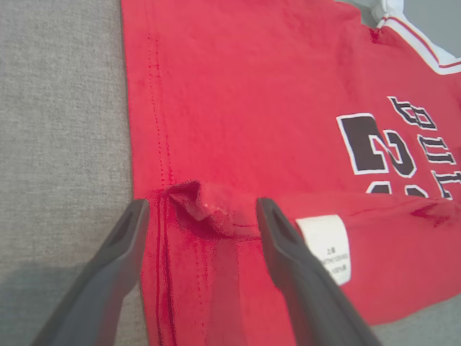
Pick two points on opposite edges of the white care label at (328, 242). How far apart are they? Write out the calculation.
True span: about 3.1 cm
Endpoints: (317, 216), (346, 282)
Span in the image = sqrt((346 - 317)^2 + (282 - 216)^2) = 72 px
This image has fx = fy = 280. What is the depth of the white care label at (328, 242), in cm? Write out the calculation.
Distance from the camera = focal length * true span / span in the image = 280 * 3.1 / 72 = 12.1 cm
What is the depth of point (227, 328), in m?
0.112
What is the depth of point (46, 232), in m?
0.098
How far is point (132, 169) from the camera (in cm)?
11.8
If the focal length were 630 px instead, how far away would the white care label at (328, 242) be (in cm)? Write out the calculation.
Distance from the camera = focal length * true span / span in the image = 630 * 3.1 / 72 = 27.1 cm
